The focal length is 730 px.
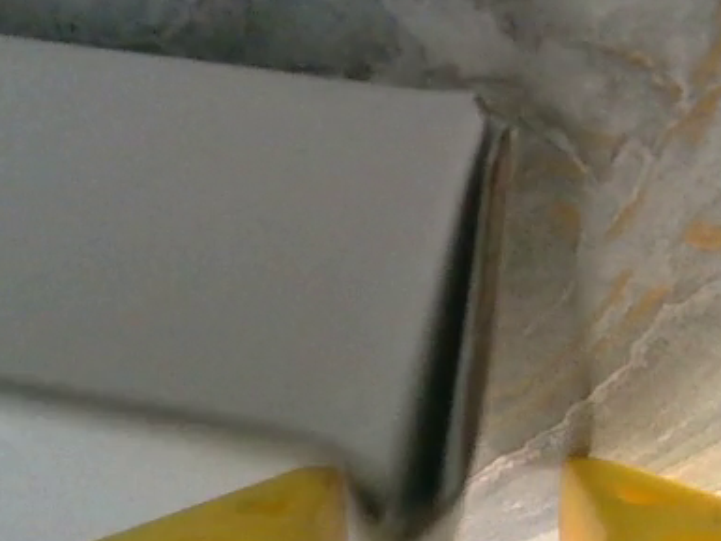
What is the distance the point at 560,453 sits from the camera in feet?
0.294

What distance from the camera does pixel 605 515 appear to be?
7.5 cm

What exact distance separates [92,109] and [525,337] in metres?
0.046

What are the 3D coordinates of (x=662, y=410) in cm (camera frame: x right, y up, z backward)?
(3.3, -1.6, -7.9)

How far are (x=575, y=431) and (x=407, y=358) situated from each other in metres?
0.031

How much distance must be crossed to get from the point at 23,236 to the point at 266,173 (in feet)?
0.074

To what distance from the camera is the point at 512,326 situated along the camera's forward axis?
0.244 ft

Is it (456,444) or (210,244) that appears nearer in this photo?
(210,244)

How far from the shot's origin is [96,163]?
0.065 m

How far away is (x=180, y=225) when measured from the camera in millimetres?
64

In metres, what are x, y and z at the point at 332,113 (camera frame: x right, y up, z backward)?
(-0.002, 0.013, -0.059)

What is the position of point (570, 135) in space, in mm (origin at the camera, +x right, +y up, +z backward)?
(17, 11, -56)

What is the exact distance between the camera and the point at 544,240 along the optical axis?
0.212 ft

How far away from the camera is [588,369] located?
0.251ft

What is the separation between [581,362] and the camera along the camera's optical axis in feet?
0.248

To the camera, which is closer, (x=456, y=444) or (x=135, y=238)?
(x=135, y=238)

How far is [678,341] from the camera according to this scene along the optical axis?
2.76 inches

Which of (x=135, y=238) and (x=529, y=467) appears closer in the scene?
(x=135, y=238)

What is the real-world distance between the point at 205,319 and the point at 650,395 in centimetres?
4.7

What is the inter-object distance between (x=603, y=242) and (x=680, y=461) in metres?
0.038

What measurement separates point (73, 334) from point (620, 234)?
4.9 cm
